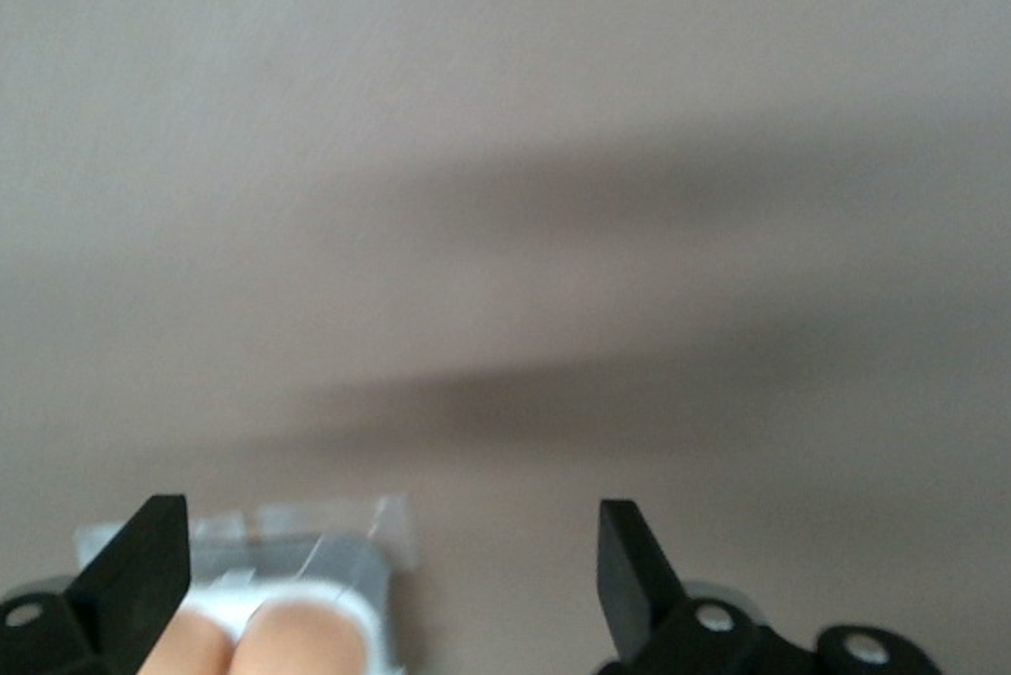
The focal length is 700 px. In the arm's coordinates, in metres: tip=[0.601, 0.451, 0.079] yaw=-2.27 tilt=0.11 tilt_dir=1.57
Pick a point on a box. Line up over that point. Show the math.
Box: pixel (317, 549)
Where the gripper would land: (432, 387)
Gap right in the picture ≈ -0.041 m
Gap up in the picture ≈ -0.061 m
Picture right, in the arm's axes = (cos(yaw), sin(yaw)) = (cos(-2.27), sin(-2.27)) = (-0.644, -0.765)
Picture up, in the arm's axes = (-sin(yaw), cos(yaw)) = (0.765, -0.644)
Move = gap right · picture right + gap up · picture up = -0.041 · (-0.644, -0.765) + (-0.061) · (0.765, -0.644) = (-0.020, 0.071) m
Target = tip + move = (0.601, 0.451) + (-0.020, 0.071) = (0.581, 0.522) m
Distance to move = √((-0.020)² + 0.071²) = 0.074 m
Lined up already (within 0.02 m)? 0.074 ≥ 0.02, so no
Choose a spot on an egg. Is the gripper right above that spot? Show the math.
Egg: pixel (301, 646)
Where the gripper would land: (432, 387)
Gap right in the picture ≈ -0.038 m
Gap up in the picture ≈ -0.068 m
Picture right, in the arm's axes = (cos(yaw), sin(yaw)) = (cos(-2.27), sin(-2.27)) = (-0.644, -0.765)
Picture up, in the arm's axes = (-sin(yaw), cos(yaw)) = (0.765, -0.644)
Move = gap right · picture right + gap up · picture up = -0.038 · (-0.644, -0.765) + (-0.068) · (0.765, -0.644) = (-0.028, 0.073) m
Target = tip + move = (0.601, 0.451) + (-0.028, 0.073) = (0.573, 0.524) m
Distance to move = √((-0.028)² + 0.073²) = 0.078 m
Lined up (within 0.02 m)? 0.078 ≥ 0.02, so no
